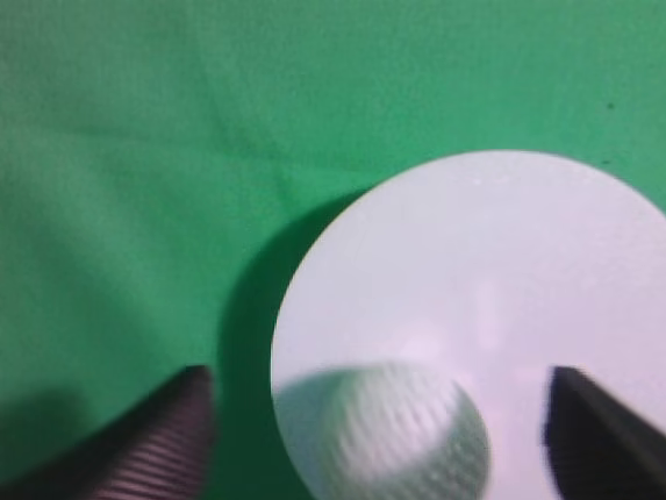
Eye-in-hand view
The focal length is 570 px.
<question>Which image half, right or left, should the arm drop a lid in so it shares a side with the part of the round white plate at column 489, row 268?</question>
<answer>right</answer>
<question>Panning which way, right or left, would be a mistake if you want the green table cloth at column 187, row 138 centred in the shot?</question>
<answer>right</answer>
